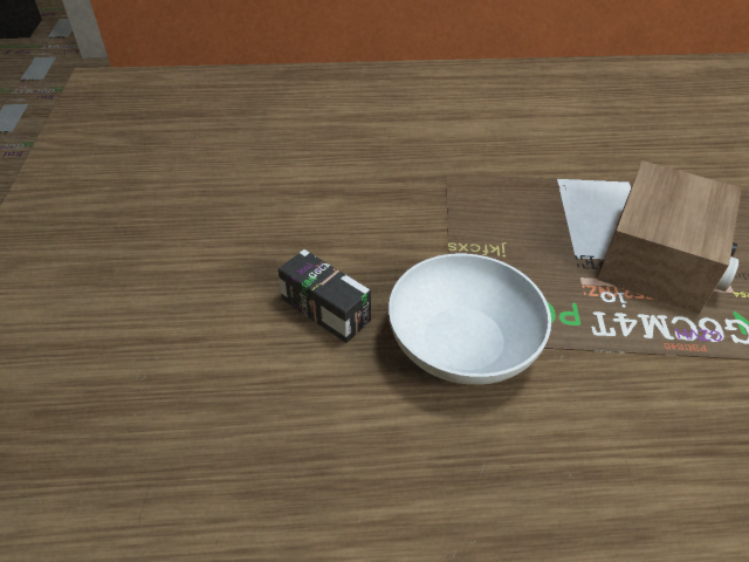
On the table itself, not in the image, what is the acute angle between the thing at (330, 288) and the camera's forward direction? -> about 51°
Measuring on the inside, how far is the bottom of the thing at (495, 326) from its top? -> about 31 millimeters
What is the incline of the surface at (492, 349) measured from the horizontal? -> about 0°
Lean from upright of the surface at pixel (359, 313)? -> about 0°
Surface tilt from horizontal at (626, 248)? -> about 90°
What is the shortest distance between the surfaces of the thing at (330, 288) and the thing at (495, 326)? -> about 15 millimeters
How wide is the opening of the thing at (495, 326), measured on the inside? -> about 108 millimeters
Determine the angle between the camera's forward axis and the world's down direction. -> about 43°
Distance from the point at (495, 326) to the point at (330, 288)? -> about 127 millimeters
